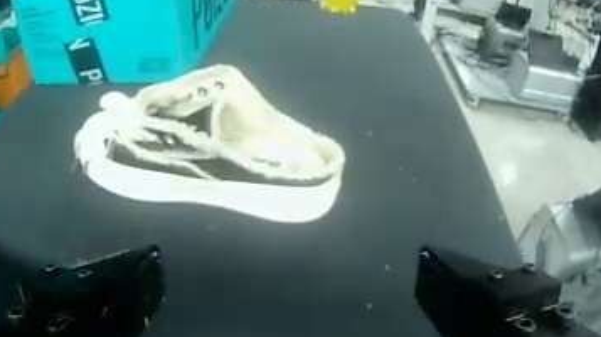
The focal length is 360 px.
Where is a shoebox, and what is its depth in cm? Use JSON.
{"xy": [133, 14], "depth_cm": 41.4}
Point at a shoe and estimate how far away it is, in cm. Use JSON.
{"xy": [197, 140], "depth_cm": 25.4}
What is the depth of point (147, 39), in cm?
43.7
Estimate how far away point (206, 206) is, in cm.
31.6
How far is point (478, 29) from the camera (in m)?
2.553
